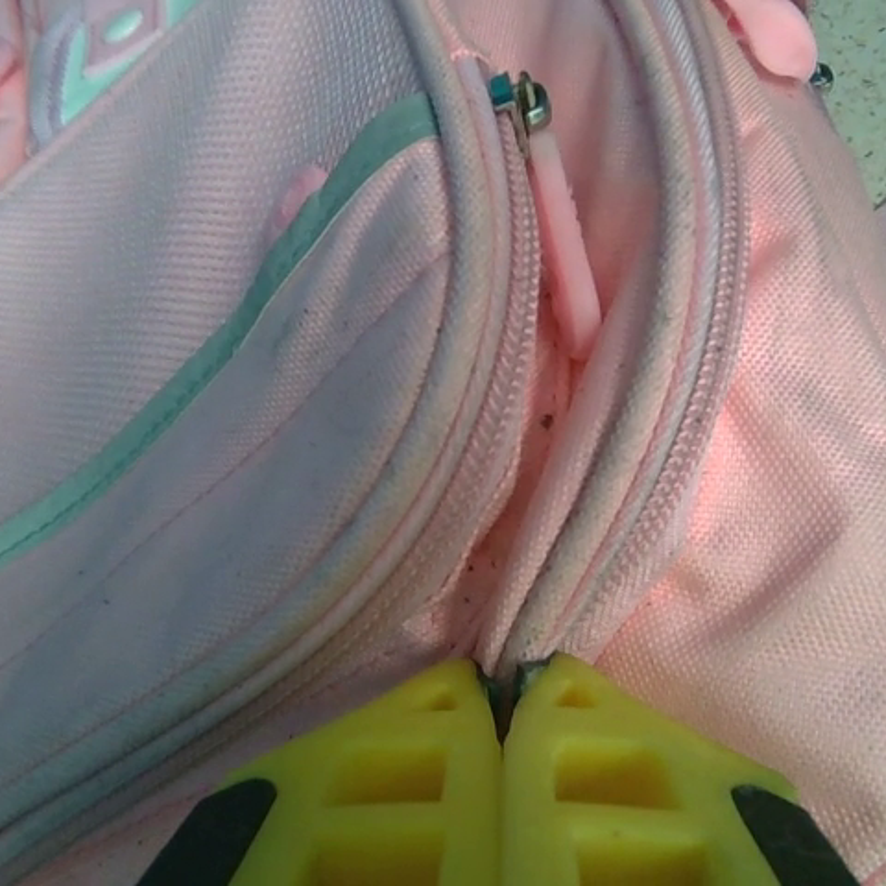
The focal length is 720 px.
which direction should the robot hand go, and how much, to face the student bag located at 787,517 straight on
A. right: 3.5 cm, down: 2.4 cm
B. left: 3.5 cm, down: 2.4 cm
C. right: 3.5 cm, up: 2.4 cm
D. left: 3.5 cm, up: 2.4 cm
C. right: 3.5 cm, up: 2.4 cm
Looking down the gripper's axis, how far ahead of the tips is the student bag located at 787,517 in centimeters?
0.8 cm.
